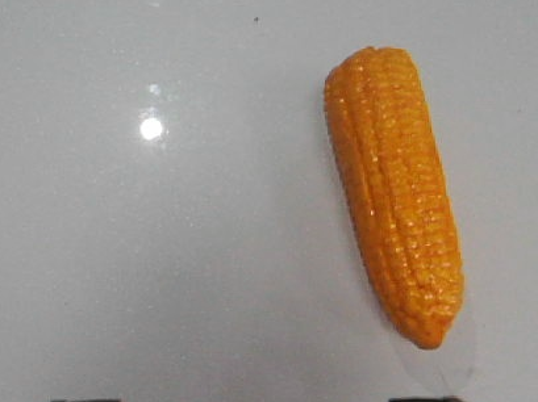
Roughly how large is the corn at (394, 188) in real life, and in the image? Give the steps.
Real span ≈ 13.5 cm
Endpoints: (361, 50), (434, 348)
Span in pixels = sqrt((434 - 361)^2 + (348 - 50)^2) = 307 px
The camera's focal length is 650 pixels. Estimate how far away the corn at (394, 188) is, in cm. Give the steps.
Depth = focal length * real span / span in pixels = 650 * 13.5 / 307 = 28.6 cm
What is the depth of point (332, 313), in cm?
29.8
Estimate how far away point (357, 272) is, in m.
0.303
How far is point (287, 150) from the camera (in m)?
0.325
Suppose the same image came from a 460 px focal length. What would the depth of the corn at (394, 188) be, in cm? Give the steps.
Depth = focal length * real span / span in pixels = 460 * 13.5 / 307 = 20.2 cm
